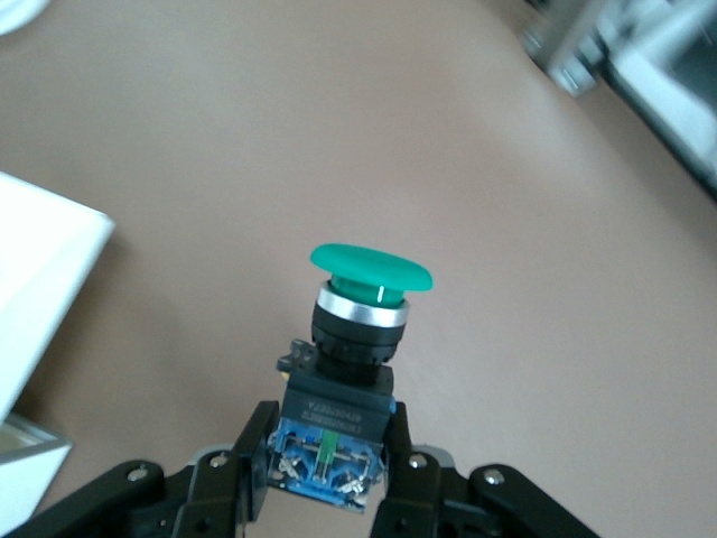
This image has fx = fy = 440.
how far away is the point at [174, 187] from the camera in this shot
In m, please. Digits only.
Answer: 0.415
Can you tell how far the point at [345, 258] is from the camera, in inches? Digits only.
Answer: 5.1
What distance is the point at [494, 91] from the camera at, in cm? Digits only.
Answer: 44.0
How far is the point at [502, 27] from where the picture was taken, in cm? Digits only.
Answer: 45.7
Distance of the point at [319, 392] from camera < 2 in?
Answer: no
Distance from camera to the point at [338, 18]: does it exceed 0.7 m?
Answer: no
